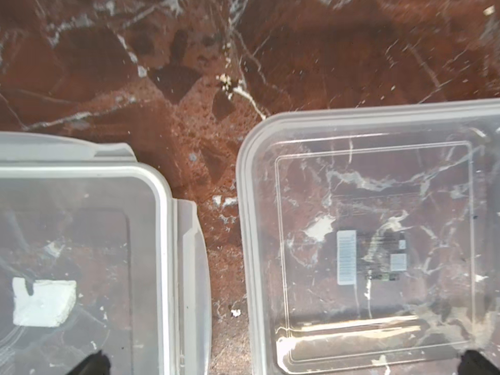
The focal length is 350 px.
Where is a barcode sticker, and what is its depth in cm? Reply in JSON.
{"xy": [347, 235], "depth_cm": 23.6}
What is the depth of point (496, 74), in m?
0.236
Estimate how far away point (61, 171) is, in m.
0.211
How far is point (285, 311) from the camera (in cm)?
23.8
